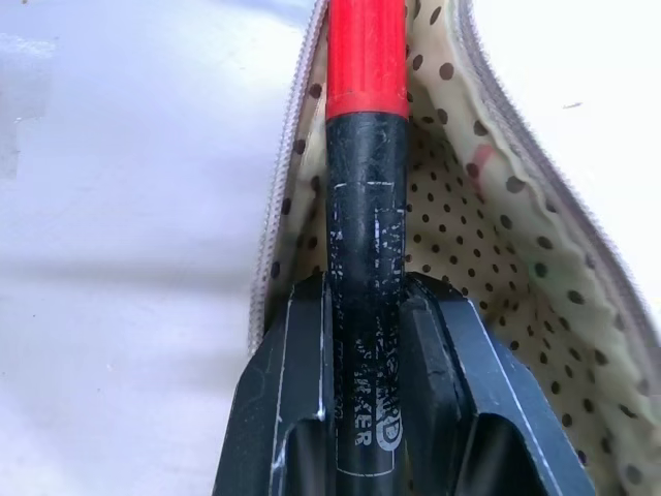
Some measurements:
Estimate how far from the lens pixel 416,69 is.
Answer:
About 9.4 cm.
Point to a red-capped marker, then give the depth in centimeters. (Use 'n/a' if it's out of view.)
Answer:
364,196, 8.3 cm
